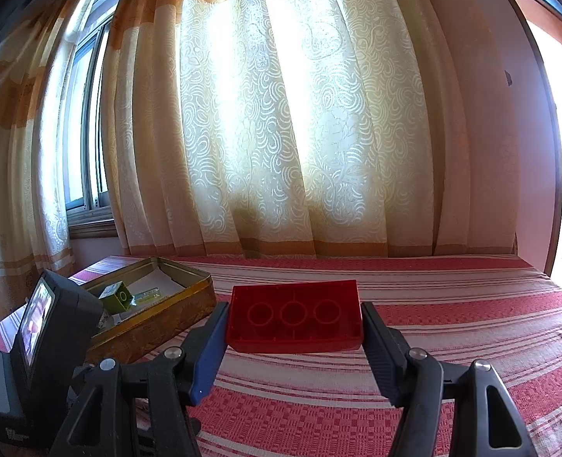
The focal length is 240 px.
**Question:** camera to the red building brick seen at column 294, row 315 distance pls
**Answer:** It's roughly 10.3 cm from the lens.

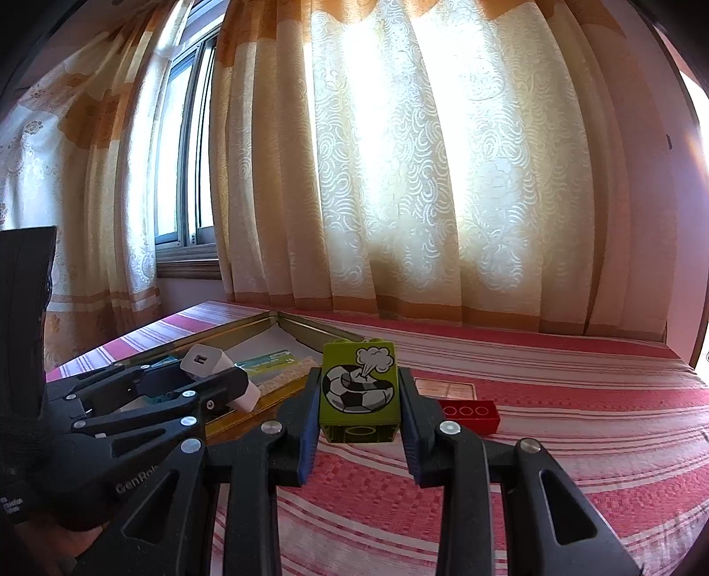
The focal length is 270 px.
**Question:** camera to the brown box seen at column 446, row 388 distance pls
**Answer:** It's roughly 27.2 cm from the lens.

